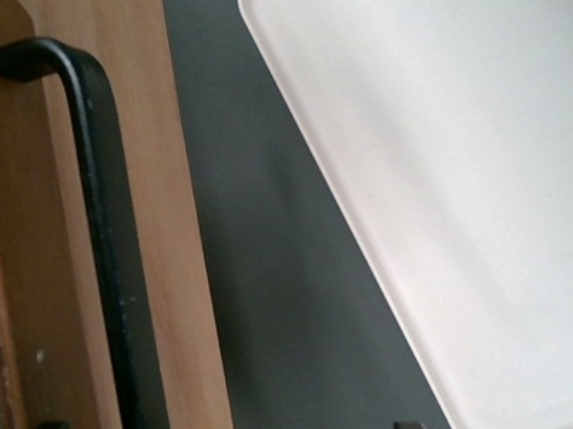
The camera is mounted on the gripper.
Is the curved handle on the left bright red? No, it's black.
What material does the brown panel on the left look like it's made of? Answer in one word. Wood
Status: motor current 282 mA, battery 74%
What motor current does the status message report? The motor current is 282 mA.
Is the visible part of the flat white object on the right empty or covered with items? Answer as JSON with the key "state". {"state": "empty"}
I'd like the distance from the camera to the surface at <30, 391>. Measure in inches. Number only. 5.4
